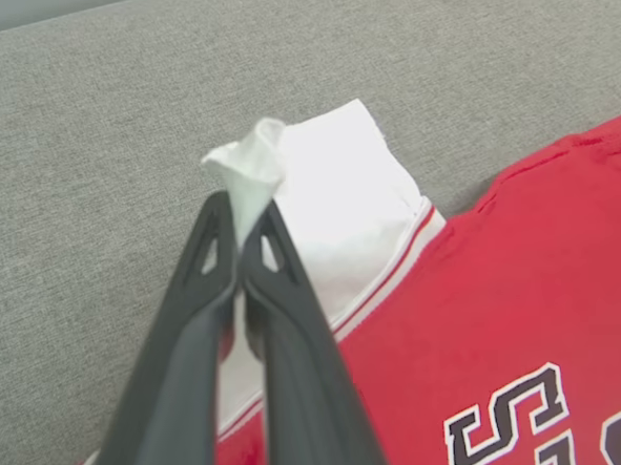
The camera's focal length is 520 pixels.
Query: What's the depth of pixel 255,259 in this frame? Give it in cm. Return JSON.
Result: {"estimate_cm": 8.6}
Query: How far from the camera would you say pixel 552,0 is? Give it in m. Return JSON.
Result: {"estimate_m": 0.398}
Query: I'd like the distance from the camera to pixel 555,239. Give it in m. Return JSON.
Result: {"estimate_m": 0.298}
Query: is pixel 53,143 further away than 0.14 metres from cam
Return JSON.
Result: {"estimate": true}
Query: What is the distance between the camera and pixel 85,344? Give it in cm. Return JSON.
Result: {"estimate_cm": 20.8}
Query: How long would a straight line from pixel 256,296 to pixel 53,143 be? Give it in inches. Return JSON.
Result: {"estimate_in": 8.2}
